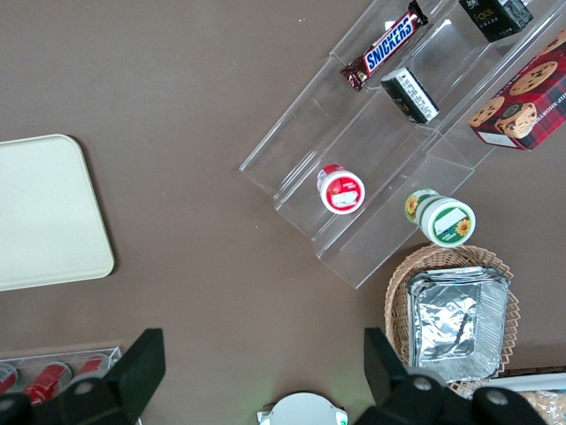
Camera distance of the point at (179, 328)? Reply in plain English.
From the viewpoint of this photo, the point at (179, 328) is 67.6 centimetres away.
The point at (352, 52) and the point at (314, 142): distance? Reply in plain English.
The direct distance between the point at (352, 52) and the point at (314, 142) works out to 14.8 centimetres.
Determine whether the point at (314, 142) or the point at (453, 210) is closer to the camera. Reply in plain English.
Checking the point at (314, 142) against the point at (453, 210), the one with less depth is the point at (453, 210).
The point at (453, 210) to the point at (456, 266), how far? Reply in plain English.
The point at (453, 210) and the point at (456, 266) are 29.6 centimetres apart.
